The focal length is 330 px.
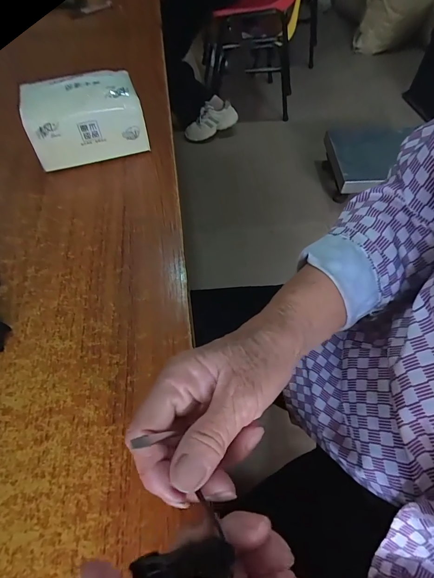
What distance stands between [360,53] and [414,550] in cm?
213.1

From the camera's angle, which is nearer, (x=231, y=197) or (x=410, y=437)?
(x=410, y=437)

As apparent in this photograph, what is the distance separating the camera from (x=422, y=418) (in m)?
0.233

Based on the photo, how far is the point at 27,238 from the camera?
1.181 ft

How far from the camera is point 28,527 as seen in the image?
0.718 feet

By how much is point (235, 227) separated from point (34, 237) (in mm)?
807

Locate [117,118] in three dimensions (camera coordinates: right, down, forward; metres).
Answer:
(-0.117, -0.202, 0.393)

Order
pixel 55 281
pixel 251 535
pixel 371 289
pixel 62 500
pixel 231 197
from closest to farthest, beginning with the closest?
pixel 251 535
pixel 62 500
pixel 371 289
pixel 55 281
pixel 231 197

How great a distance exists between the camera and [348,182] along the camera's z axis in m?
1.113

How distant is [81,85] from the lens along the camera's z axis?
1.256 ft

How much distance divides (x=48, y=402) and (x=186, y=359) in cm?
14.1

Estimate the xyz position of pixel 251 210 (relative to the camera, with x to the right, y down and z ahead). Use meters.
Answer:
(0.118, -0.267, 1.138)

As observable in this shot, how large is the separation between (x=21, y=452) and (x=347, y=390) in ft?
0.906

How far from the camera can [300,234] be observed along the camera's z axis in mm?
1126

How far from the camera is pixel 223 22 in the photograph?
4.262ft

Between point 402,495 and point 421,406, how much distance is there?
8.0 cm

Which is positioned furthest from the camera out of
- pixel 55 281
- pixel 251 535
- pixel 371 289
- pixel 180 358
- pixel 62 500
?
pixel 55 281

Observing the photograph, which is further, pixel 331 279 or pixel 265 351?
pixel 331 279

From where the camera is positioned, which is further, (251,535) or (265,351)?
(265,351)

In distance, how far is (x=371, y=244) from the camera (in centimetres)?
27.1

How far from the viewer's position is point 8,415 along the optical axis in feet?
0.846

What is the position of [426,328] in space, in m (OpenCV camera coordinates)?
(0.155, 0.029, 0.247)

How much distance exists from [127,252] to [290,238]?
2.826 feet
